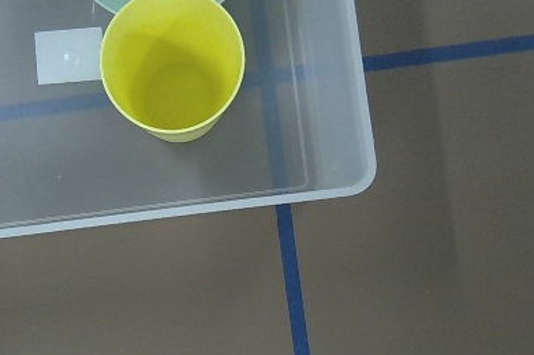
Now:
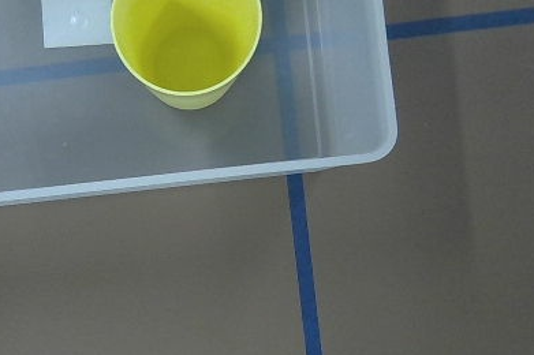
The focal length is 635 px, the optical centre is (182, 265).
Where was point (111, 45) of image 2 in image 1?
[102, 83]
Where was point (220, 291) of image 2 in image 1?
[212, 317]
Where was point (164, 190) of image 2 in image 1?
[156, 220]
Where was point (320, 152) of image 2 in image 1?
[307, 182]
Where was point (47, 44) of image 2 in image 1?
[40, 81]
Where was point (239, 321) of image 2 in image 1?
[231, 346]
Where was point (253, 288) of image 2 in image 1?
[244, 314]
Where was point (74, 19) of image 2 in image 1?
[66, 57]
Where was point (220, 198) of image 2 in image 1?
[211, 227]
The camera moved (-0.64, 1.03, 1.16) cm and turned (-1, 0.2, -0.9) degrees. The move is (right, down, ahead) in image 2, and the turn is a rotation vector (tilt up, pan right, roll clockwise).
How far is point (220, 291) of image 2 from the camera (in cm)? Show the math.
Same point in image 1: (212, 317)
Lens distortion: small
Corrected for the turn = (212, 317) rotated by (1, -0.2, 0.9) degrees = (209, 306)
Shift in y = 306 - 291 = 15 px
Pixels from centre = 306 - 265 = 41 px
Depth = (focal length * move down - pixels from centre * move ahead) / shift = (635 * 1.03 - 41 * 1.16) / 15 = (654.05 - 47.56) / 15 = 606.49 / 15 = 40.4 cm
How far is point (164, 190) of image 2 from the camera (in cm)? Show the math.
Same point in image 1: (156, 220)
Lens distortion: small
Corrected for the turn = (156, 220) rotated by (1, -0.2, 0.9) degrees = (155, 208)
Shift in y = 208 - 190 = 18 px
Pixels from centre = 208 - 265 = -57 px
Depth = (focal length * move down - pixels from centre * move ahead) / shift = (635 * 1.03 - (-57) * 1.16) / 18 = (654.05 - (-66.12)) / 18 = 720.17 / 18 = 40.0 cm
